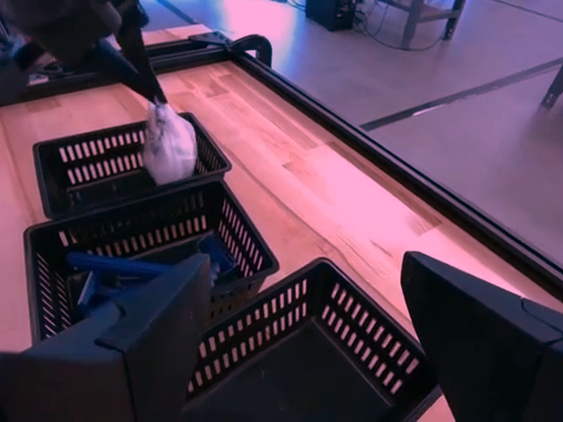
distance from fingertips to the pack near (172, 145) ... 10.5 inches
